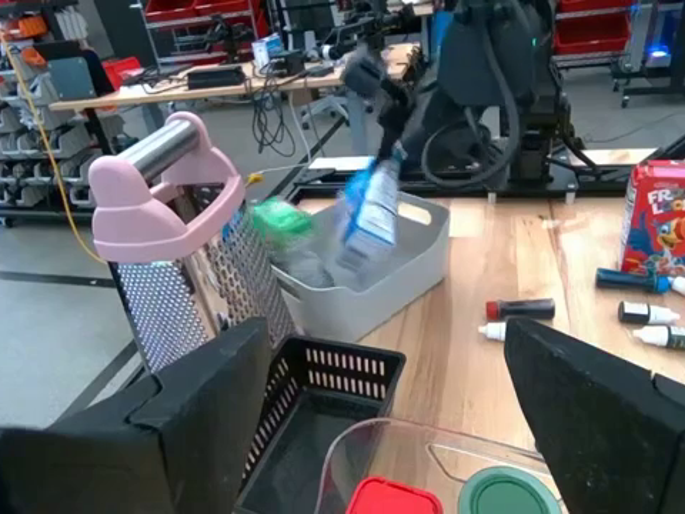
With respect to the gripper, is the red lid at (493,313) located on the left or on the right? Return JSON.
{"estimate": "right"}
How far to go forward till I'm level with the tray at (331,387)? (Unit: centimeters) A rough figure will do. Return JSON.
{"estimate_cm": 26}
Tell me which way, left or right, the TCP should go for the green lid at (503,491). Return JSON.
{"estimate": "right"}
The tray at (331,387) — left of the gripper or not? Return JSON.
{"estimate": true}
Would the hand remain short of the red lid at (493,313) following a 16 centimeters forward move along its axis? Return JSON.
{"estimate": true}
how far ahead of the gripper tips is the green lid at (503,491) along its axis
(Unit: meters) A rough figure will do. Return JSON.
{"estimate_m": 0.07}
